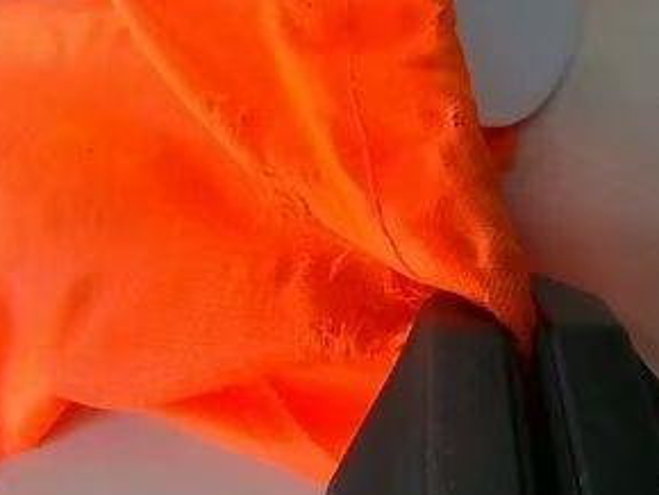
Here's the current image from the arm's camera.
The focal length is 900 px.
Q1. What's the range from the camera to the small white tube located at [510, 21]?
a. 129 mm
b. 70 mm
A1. a

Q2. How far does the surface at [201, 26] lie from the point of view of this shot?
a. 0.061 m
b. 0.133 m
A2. b

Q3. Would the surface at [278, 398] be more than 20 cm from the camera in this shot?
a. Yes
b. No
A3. b

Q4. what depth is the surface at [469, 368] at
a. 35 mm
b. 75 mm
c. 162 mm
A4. b

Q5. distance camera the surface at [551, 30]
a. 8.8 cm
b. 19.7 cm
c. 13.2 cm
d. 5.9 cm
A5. c

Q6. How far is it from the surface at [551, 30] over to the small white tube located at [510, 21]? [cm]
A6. 0.8 cm

